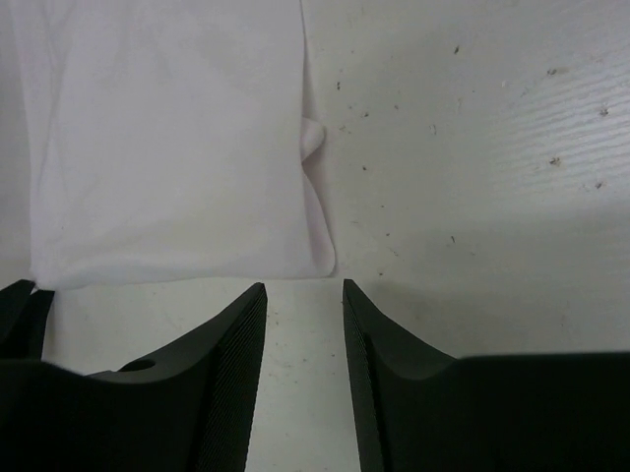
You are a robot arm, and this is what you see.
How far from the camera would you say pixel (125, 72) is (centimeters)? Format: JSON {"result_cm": 27.3}
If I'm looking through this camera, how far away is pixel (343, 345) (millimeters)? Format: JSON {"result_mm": 186}
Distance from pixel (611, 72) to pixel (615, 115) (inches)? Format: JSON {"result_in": 0.5}
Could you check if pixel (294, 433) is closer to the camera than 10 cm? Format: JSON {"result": false}
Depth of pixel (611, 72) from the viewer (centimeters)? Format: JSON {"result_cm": 11.9}
